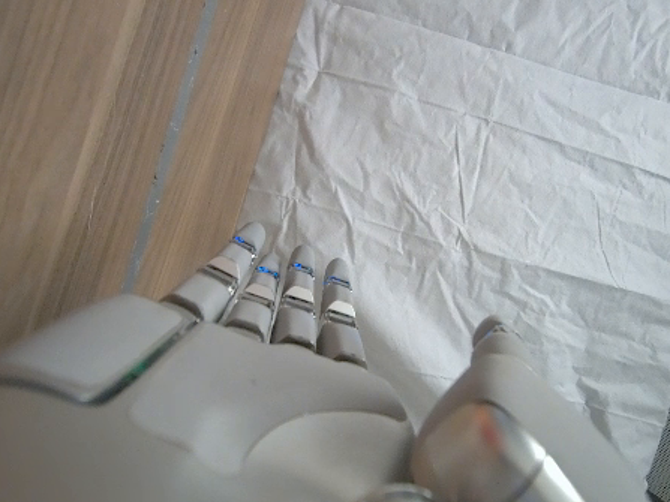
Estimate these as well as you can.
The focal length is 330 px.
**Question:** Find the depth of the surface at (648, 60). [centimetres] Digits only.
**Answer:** 55.5

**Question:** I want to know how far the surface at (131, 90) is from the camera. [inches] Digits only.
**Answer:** 9.2

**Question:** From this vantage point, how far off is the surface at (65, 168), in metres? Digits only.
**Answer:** 0.200

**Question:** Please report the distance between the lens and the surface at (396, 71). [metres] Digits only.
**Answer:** 0.553

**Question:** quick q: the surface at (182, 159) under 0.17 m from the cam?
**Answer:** Nope.

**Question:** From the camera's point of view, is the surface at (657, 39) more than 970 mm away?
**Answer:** Nope.

